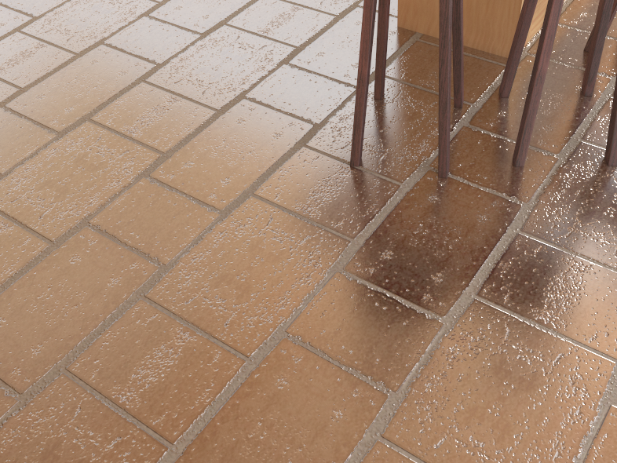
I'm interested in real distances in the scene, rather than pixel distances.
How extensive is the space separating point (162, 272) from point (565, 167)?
4.48 ft

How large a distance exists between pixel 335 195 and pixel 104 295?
79 centimetres

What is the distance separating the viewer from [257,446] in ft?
5.60

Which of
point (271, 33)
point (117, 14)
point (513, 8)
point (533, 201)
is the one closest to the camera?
point (533, 201)

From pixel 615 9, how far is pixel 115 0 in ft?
7.38

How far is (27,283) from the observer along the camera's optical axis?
2.14 meters

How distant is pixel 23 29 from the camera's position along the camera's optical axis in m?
3.24

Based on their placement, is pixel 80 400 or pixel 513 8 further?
pixel 513 8

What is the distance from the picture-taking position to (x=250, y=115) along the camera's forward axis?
8.70 feet

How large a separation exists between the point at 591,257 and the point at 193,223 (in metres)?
1.23

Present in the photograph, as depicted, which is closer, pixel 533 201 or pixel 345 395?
pixel 345 395

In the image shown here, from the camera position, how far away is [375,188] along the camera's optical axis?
2317 mm

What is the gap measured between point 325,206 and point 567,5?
63.7 inches

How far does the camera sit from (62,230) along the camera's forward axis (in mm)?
2290

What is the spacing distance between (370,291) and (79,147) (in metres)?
1.28

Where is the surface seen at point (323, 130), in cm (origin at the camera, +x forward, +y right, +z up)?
(255, 6, 37)

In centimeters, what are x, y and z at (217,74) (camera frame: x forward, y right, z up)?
(287, -38, 65)

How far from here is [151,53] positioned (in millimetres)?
3016

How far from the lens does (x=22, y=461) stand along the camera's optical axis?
1728 mm

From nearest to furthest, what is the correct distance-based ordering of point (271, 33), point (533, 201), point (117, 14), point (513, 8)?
point (533, 201) → point (513, 8) → point (271, 33) → point (117, 14)

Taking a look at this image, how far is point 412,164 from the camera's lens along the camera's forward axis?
7.84 feet

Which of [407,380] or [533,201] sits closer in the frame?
[407,380]

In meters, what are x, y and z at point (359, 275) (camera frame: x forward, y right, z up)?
(2.06, 0.15, -0.13)
